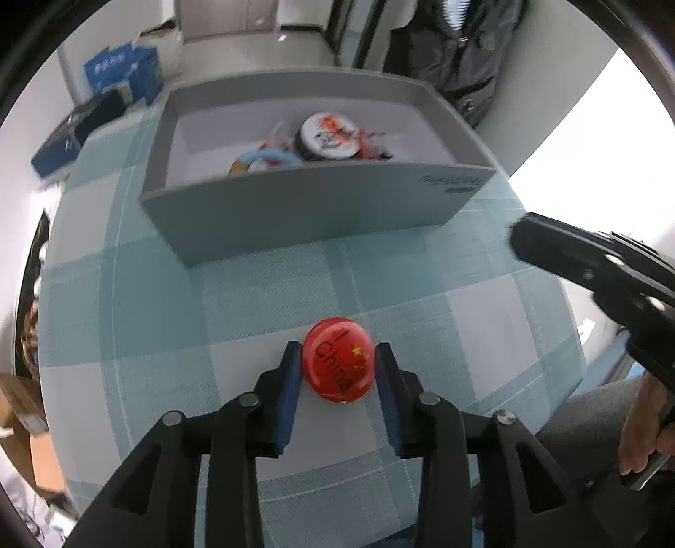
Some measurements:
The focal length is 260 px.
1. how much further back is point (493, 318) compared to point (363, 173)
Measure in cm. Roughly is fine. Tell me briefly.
Around 6 cm deeper.
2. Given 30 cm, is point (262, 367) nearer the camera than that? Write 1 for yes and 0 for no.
1
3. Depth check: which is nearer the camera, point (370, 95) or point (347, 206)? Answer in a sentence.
That's point (347, 206).
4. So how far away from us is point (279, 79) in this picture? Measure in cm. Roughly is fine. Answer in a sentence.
The depth is 12 cm.
